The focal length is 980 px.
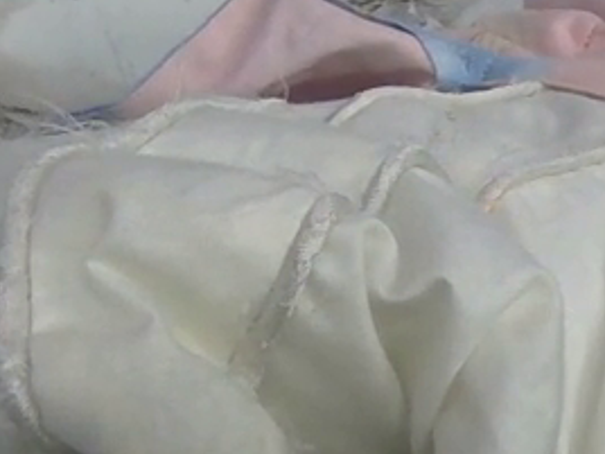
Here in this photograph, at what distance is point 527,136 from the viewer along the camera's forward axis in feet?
0.628

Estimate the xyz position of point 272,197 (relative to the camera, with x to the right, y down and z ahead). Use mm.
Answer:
(-4, -4, 140)

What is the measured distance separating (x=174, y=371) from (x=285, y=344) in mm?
14

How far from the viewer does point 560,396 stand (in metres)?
0.126

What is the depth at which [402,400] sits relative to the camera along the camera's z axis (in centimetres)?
12.5

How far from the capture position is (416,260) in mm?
131

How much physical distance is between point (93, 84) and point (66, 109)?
1.6cm

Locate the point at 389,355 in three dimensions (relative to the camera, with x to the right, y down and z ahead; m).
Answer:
(0.011, 0.016, 0.126)

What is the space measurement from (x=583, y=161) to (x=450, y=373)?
83mm

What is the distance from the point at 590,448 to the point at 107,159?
3.29 inches

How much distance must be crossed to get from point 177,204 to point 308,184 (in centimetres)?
1.8

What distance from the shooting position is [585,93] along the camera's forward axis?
0.215 m

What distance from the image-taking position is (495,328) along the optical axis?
12.2 centimetres

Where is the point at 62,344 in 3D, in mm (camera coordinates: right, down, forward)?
(-28, 15, 129)

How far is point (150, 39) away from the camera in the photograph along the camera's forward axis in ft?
1.420

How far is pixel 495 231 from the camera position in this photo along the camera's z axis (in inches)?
5.48

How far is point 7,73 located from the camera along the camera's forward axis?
1.331 ft

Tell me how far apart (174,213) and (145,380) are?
2.3 centimetres
